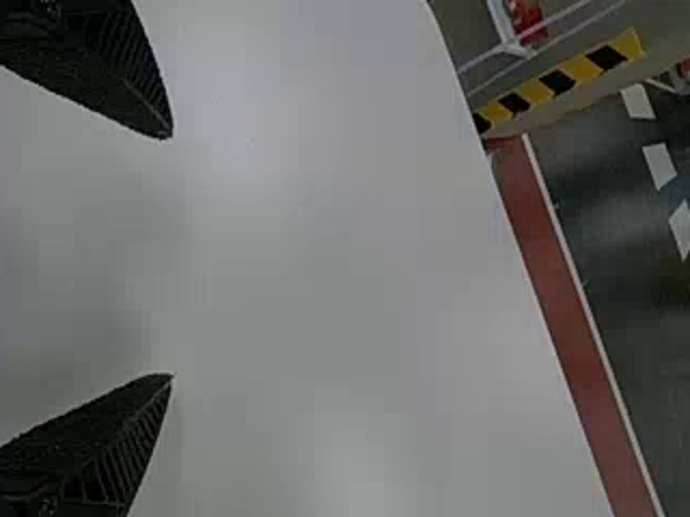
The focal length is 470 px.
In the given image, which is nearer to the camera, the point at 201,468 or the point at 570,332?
the point at 201,468

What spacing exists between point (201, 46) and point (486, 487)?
354 mm

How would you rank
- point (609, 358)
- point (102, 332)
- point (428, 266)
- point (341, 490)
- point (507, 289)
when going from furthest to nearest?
point (609, 358) → point (507, 289) → point (428, 266) → point (341, 490) → point (102, 332)

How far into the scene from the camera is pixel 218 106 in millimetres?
263

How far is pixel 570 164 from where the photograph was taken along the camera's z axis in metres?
3.404

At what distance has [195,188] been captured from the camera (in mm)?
240

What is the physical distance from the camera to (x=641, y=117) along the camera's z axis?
19.994 feet

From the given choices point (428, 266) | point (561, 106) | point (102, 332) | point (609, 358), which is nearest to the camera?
point (102, 332)

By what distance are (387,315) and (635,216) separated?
4934 mm

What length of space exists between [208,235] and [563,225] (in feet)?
10.185

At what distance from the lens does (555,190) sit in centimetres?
302.5

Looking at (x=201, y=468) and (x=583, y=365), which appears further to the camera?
(x=583, y=365)

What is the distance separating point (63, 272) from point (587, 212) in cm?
376.0

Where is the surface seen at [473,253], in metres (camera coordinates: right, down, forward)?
(0.114, -0.005, 0.411)

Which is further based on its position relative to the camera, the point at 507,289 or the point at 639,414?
the point at 639,414

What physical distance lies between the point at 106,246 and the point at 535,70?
205.4 cm

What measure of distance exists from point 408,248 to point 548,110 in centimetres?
218.5

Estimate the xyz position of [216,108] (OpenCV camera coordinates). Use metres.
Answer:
(-0.071, -0.084, 0.261)

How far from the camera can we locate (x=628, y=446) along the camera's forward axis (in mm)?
2743

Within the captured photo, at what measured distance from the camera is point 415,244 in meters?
0.357

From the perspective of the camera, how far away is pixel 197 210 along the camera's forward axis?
238mm

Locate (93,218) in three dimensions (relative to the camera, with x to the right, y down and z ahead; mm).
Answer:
(-108, -17, 203)

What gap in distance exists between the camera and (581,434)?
18.29 inches
